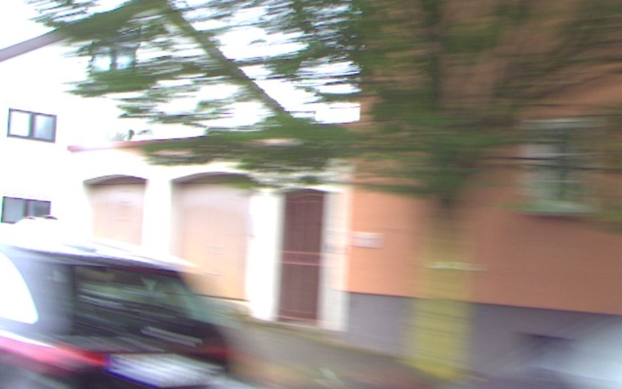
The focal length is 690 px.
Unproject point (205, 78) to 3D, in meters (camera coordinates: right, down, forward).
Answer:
(-0.86, -0.94, 6.25)

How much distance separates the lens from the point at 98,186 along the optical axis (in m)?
15.5

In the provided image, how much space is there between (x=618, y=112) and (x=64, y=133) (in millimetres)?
22366

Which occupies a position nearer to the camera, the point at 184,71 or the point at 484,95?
the point at 484,95

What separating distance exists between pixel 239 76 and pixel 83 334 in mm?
3189

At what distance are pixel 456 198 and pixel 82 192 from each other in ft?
38.9

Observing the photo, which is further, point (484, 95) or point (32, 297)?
point (484, 95)

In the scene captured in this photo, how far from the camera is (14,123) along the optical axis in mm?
24114

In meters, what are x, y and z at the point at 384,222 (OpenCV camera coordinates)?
(1.09, 0.40, 9.91)

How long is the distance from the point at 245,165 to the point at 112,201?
810 centimetres

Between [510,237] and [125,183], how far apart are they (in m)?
8.90

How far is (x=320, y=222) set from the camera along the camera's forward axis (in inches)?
430

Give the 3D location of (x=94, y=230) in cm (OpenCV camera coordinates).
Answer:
(-446, 78, 1539)

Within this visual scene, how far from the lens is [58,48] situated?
6.59 metres

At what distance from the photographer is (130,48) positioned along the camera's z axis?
747 cm

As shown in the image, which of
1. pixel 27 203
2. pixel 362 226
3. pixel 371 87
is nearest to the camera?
pixel 371 87

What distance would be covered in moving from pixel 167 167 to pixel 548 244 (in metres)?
4.60

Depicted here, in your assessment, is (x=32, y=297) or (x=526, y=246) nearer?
(x=32, y=297)

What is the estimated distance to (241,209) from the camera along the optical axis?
12602 mm

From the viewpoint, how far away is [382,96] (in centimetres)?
516

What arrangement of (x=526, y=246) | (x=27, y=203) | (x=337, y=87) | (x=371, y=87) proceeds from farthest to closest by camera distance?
1. (x=27, y=203)
2. (x=526, y=246)
3. (x=337, y=87)
4. (x=371, y=87)

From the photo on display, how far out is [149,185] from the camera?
14.1 metres

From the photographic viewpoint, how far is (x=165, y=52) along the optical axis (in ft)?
21.4
